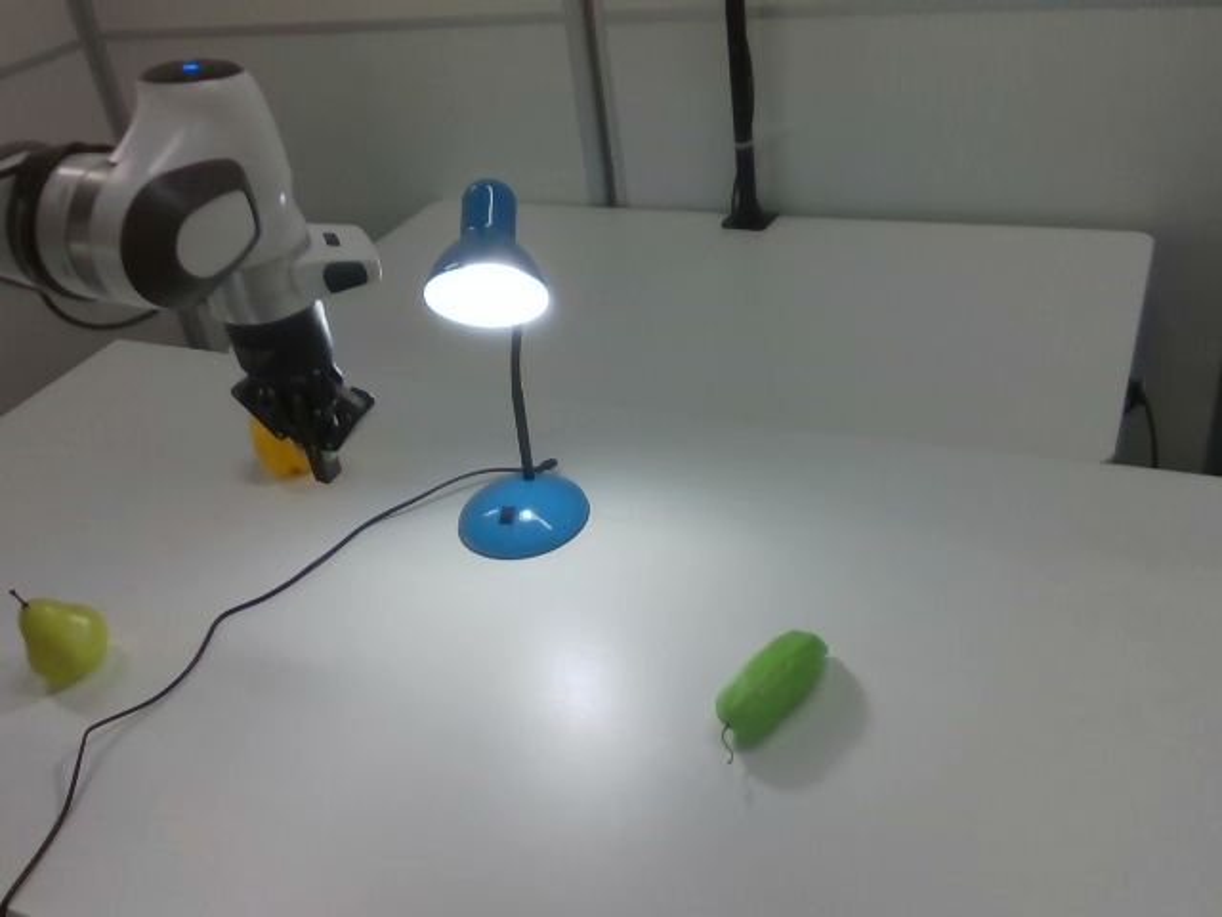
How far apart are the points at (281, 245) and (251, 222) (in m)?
0.053
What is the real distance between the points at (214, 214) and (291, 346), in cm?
15.2
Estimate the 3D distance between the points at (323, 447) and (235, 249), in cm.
23.9
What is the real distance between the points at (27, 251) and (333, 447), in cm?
28.4
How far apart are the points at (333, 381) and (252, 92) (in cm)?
23.3
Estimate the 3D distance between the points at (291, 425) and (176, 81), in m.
0.296
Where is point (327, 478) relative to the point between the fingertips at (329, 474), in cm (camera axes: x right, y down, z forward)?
0.1, 0.3, -1.2
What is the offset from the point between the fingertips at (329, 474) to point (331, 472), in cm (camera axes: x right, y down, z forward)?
0.6, -0.2, -1.6
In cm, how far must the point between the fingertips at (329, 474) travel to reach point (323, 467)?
2.1
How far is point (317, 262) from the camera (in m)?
0.858
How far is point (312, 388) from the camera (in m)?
0.924
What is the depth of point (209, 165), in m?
0.760
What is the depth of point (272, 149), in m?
0.808
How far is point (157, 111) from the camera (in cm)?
75.2
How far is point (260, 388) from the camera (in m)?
0.953
